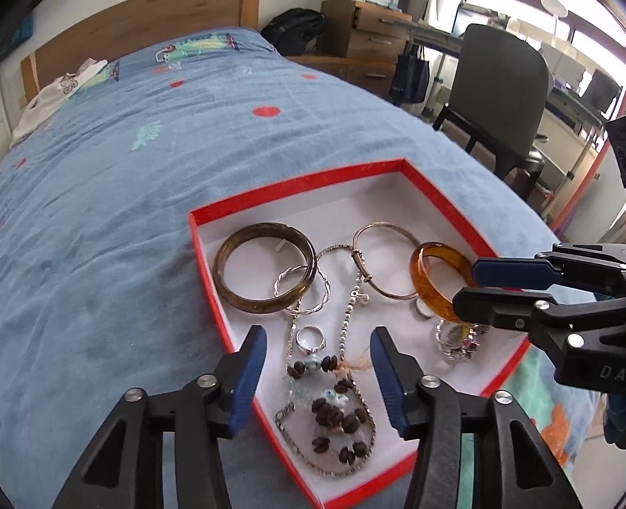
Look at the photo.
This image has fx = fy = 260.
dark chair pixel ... (500, 86)
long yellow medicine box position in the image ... not in this picture
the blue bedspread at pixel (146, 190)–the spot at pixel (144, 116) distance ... 28.3 centimetres
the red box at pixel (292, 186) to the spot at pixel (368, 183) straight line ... 8.0 centimetres
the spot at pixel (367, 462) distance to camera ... 11.4 centimetres
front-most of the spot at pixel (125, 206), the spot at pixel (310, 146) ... the spot at pixel (125, 206)
